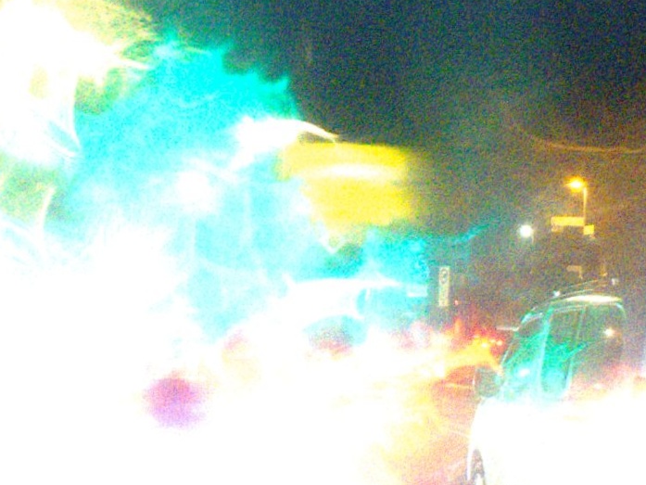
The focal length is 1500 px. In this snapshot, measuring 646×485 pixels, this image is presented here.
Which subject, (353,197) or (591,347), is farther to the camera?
(353,197)

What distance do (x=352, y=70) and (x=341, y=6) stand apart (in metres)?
1.77

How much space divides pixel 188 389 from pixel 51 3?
11.7 m

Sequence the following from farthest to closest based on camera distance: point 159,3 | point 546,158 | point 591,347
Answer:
1. point 546,158
2. point 591,347
3. point 159,3

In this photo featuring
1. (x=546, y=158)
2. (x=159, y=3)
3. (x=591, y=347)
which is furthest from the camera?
(x=546, y=158)

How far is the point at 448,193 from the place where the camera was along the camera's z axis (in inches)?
1721

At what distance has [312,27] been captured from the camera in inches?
1709

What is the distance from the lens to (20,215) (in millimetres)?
17016

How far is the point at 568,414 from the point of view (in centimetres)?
865

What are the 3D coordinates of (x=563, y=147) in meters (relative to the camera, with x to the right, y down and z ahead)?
(6.75, -2.54, 42.91)

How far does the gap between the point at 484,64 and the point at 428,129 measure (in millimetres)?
2372

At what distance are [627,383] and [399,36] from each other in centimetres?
3644

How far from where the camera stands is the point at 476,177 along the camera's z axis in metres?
39.7

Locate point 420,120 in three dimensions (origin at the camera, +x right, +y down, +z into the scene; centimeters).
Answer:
(280, -337, 4377)

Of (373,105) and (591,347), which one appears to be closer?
(591,347)

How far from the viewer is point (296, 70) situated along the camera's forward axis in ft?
142

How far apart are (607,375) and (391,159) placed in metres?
36.9

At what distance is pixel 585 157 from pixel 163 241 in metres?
37.0

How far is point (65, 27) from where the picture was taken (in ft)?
55.9

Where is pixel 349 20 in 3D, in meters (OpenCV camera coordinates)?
(0.76, -6.06, 43.48)

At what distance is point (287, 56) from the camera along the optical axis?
43.5 meters

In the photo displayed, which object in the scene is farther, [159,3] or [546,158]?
[546,158]

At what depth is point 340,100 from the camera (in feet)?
143
